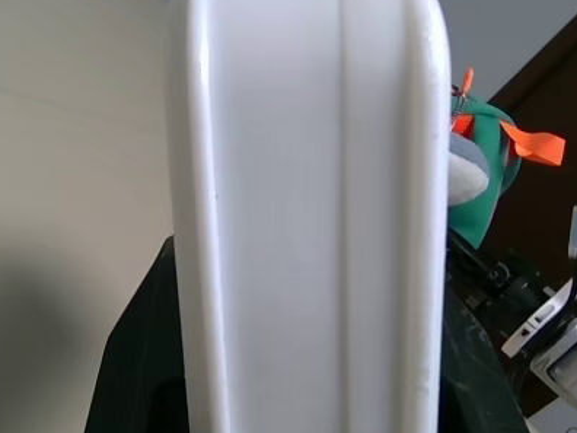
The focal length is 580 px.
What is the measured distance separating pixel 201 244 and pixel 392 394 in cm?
2.8

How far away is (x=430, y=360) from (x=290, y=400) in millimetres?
16

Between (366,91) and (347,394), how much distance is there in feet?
0.111

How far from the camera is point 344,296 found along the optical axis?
6.4 cm

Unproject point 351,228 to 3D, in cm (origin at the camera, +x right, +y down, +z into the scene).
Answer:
(0.7, 0.1, 6.3)

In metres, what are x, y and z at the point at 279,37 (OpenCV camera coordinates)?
(-0.001, -0.019, 0.061)

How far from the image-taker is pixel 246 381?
0.065 metres

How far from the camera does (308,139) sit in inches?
2.42

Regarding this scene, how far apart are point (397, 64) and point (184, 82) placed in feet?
0.074

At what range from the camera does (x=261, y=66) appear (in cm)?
6.0

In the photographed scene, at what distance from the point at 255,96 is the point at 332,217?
0.015 meters

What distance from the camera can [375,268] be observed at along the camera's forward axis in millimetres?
64

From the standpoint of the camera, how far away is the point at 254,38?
6.0 centimetres

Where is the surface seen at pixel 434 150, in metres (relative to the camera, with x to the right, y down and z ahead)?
(0.015, -0.007, 0.062)

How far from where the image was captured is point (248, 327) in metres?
0.064

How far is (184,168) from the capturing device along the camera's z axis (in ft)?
0.201

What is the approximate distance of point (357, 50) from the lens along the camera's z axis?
0.201 feet

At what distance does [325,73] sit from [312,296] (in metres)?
0.024
